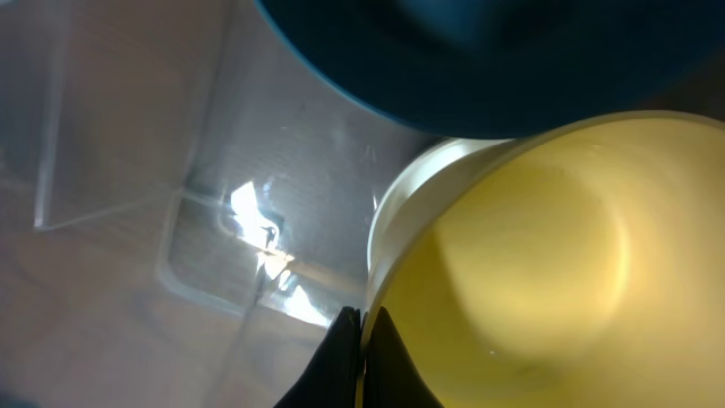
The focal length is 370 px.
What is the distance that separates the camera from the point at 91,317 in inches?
10.82

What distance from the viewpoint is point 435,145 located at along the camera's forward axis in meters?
0.209

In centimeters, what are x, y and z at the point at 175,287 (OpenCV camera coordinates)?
(-13.1, 6.0, 25.9)

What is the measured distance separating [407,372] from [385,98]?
96 millimetres

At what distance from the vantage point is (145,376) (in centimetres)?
28.8

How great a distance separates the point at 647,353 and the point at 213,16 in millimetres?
255

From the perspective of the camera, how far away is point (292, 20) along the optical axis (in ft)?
0.388

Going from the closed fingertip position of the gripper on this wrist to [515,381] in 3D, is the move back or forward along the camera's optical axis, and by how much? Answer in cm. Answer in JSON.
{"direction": "forward", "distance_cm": 5.4}

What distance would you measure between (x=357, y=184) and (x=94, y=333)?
0.238 m

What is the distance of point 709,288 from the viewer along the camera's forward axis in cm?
12.5

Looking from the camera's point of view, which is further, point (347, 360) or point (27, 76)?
point (27, 76)

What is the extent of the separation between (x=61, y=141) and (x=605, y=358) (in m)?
0.317

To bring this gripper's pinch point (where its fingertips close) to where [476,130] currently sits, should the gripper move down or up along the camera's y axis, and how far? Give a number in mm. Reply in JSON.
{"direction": "up", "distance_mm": 60}

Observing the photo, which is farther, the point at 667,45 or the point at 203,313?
the point at 203,313

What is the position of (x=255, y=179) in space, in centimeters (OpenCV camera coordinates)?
(-6.5, -1.4, 22.9)

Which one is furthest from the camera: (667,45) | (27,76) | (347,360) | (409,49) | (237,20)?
(27,76)

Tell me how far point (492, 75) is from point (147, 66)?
0.631 feet

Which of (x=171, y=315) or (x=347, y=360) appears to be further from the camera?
(x=171, y=315)

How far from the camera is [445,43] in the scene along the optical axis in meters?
0.177

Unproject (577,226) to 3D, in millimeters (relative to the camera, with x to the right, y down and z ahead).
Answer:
(85, 9, 142)

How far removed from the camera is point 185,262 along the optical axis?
0.252 metres

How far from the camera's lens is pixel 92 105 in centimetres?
22.5

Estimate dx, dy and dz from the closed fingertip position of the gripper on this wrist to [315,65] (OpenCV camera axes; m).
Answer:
(-0.013, -0.078, 0.020)

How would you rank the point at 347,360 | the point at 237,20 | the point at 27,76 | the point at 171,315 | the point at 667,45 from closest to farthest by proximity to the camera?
1. the point at 347,360
2. the point at 667,45
3. the point at 237,20
4. the point at 27,76
5. the point at 171,315

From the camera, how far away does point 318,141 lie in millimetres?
218

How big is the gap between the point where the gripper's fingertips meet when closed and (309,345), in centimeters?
18.5

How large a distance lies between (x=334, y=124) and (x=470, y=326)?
0.130 m
